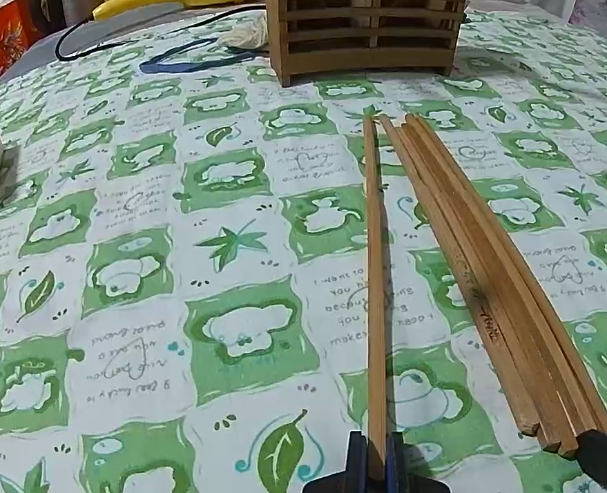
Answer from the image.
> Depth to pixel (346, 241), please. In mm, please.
180 mm
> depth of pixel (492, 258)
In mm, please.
166 mm
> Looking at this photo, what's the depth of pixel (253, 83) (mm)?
307 mm
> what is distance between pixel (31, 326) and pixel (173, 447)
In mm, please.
94 mm
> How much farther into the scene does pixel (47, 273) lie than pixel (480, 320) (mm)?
36 mm
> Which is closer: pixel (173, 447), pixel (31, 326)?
Pixel (173, 447)
